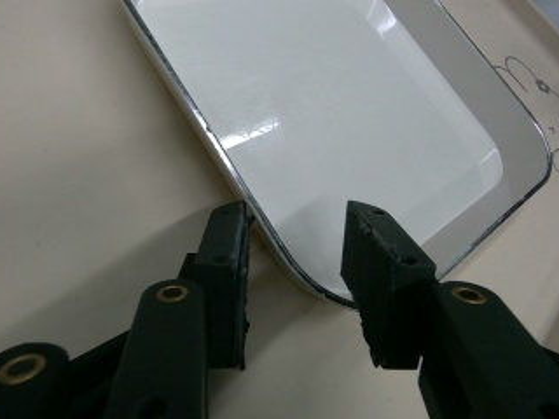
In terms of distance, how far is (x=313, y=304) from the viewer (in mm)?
123

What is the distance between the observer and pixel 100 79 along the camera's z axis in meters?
0.127

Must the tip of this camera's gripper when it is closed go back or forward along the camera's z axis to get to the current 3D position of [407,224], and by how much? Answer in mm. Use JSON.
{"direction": "forward", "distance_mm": 38}

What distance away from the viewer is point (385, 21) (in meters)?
0.208

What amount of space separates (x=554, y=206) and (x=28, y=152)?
23.1 centimetres

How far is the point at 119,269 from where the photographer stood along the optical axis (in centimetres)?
10.5

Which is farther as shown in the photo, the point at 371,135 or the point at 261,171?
the point at 371,135

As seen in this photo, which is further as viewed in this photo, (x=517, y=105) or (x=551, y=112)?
(x=551, y=112)

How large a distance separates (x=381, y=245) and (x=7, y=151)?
0.106m

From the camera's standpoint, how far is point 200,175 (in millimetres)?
127

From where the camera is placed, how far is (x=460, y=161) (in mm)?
183

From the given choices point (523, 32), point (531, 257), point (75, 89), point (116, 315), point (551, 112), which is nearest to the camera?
point (116, 315)

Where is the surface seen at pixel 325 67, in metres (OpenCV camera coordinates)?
(0.021, -0.065, 0.174)

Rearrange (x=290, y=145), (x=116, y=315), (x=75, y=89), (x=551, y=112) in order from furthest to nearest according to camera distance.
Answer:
(x=551, y=112)
(x=290, y=145)
(x=75, y=89)
(x=116, y=315)

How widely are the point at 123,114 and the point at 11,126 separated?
3.3 cm

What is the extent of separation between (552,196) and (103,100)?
0.215 metres

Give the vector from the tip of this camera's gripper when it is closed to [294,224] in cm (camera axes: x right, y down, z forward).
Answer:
(0.0, -0.2, 1.7)

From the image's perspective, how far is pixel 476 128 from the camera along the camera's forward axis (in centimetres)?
19.9

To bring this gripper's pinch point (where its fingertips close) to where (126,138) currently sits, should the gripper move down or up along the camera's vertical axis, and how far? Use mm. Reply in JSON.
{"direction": "up", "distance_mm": 31}

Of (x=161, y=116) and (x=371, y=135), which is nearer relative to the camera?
(x=161, y=116)

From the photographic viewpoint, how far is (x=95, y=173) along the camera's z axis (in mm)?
114

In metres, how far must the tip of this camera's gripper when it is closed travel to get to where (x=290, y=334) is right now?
0.031

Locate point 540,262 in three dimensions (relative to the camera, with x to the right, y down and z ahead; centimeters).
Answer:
(11.7, 2.4, 17.4)

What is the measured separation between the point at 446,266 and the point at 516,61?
17.5cm

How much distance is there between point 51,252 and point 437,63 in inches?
8.01

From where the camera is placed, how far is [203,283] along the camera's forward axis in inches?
2.76

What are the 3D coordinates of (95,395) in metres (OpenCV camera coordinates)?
(-0.028, 0.028, 0.056)
